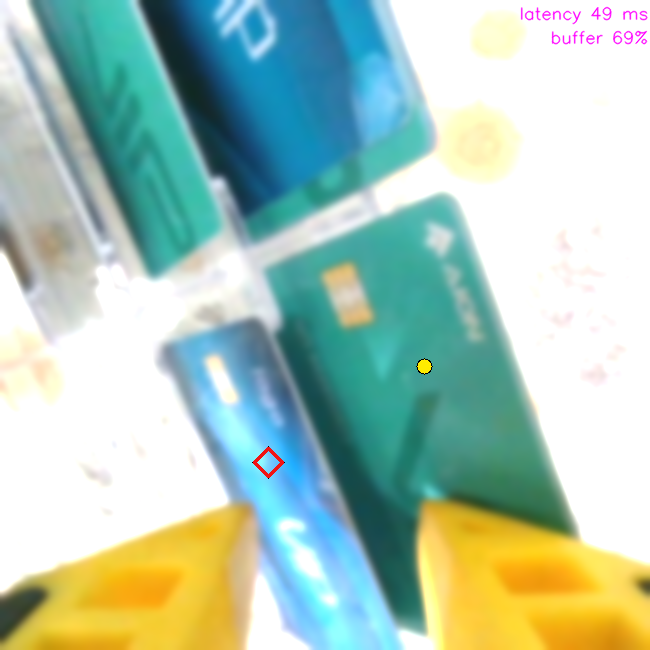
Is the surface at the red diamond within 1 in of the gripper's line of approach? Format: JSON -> {"value": true}
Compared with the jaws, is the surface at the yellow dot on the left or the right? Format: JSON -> {"value": "right"}
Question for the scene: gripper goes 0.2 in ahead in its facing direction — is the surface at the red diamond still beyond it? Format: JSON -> {"value": true}
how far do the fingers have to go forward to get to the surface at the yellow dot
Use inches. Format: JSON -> {"value_in": 0.2}
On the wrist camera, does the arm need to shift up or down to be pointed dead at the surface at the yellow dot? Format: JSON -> {"value": "up"}
